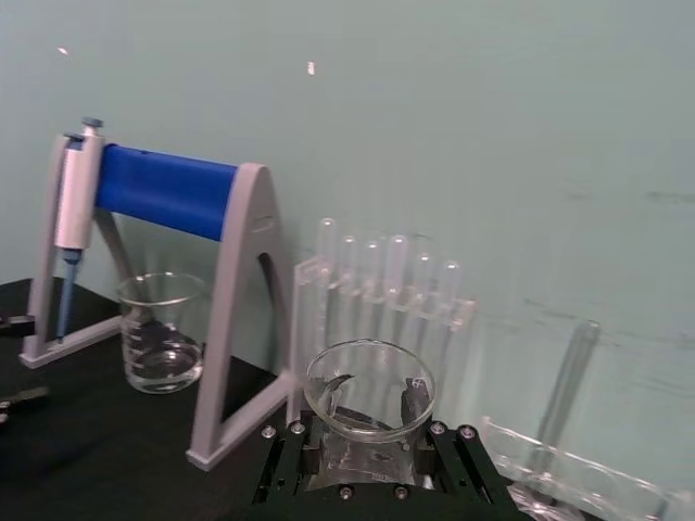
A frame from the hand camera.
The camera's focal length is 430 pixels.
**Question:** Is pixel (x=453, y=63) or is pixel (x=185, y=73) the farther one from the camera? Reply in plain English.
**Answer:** As for pixel (x=453, y=63) and pixel (x=185, y=73), the farther away is pixel (x=185, y=73).

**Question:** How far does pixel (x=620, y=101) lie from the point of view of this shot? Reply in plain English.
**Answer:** Measured from the camera, pixel (x=620, y=101) is 292mm away.

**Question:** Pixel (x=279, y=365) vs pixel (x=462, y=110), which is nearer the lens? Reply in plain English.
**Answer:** Of pixel (x=279, y=365) and pixel (x=462, y=110), nearest the camera position is pixel (x=462, y=110).

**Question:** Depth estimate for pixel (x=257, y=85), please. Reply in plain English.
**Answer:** In this image, the depth of pixel (x=257, y=85) is roughly 445mm.

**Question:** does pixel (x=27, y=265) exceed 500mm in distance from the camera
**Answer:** Yes

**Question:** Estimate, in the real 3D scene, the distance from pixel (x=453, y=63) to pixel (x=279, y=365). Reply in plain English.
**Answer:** Pixel (x=279, y=365) lies at a distance from pixel (x=453, y=63) of about 386mm.

